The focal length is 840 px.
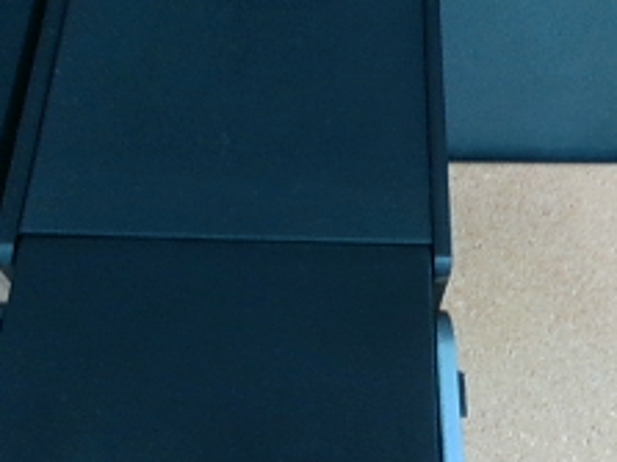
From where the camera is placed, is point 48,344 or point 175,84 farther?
point 175,84

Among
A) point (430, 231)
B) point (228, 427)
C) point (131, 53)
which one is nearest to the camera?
point (228, 427)

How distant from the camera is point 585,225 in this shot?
580 mm

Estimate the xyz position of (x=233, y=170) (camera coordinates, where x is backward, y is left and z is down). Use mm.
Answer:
(-239, 21, -17)

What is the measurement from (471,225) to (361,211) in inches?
14.26

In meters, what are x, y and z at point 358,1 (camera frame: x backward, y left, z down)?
(-0.269, -0.016, -0.072)

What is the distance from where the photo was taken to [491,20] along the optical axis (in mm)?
519

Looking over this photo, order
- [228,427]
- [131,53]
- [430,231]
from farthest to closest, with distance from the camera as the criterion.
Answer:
[131,53]
[430,231]
[228,427]

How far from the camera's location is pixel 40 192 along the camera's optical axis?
23.5 centimetres

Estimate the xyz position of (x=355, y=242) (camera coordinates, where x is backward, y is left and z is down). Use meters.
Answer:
(-0.228, -0.013, 0.003)

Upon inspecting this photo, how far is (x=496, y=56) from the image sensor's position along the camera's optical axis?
543 millimetres

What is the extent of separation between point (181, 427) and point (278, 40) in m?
0.122

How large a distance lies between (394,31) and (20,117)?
0.113 metres

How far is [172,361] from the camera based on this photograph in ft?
0.693

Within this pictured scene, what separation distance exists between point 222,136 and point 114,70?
0.039 meters

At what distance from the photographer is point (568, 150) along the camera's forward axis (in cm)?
62.1

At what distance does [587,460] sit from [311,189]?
35.0 cm

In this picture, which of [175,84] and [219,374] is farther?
[175,84]

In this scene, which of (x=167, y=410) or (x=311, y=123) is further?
(x=311, y=123)

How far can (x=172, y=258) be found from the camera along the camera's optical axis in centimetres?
22.6

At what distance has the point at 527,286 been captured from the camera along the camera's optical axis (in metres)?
0.559

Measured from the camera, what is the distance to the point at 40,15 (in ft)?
0.883

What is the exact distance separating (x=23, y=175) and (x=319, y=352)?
0.313 feet
